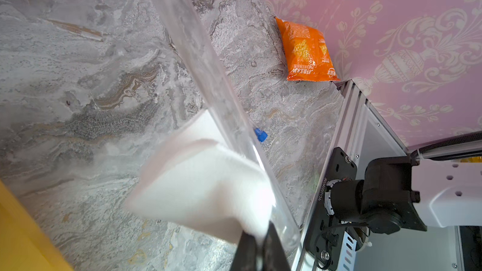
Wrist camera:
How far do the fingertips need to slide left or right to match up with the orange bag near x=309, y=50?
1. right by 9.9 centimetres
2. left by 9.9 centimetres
1
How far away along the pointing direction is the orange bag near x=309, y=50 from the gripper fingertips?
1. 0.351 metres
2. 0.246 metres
1
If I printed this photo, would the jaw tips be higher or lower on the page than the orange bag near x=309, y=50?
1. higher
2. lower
2
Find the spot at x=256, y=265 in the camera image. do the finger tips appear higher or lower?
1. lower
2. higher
2
